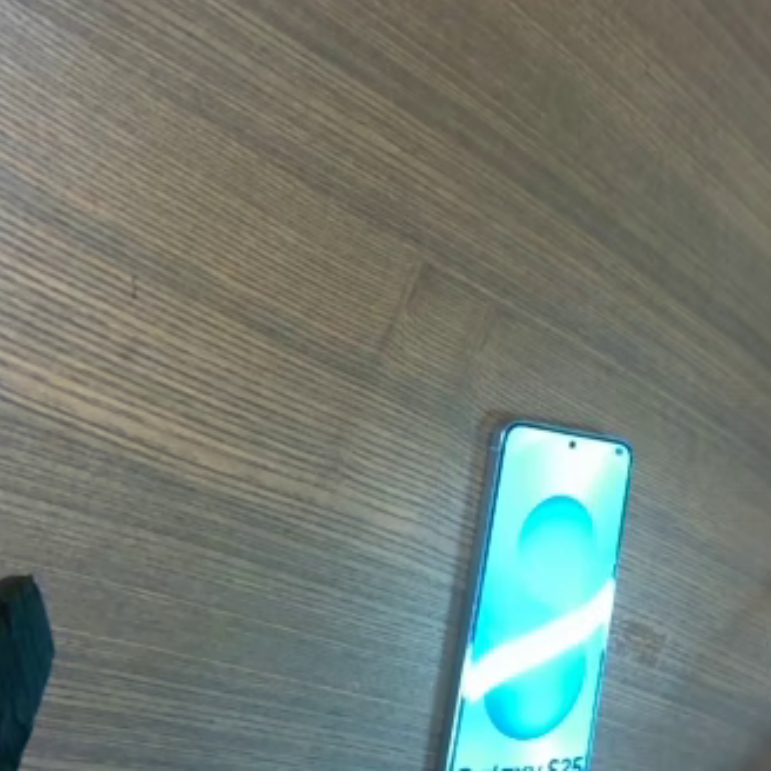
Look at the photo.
- gripper advance to level with the phone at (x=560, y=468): 7.0 inches
- the phone side-to-side offset from the jaws: 2.1 inches right
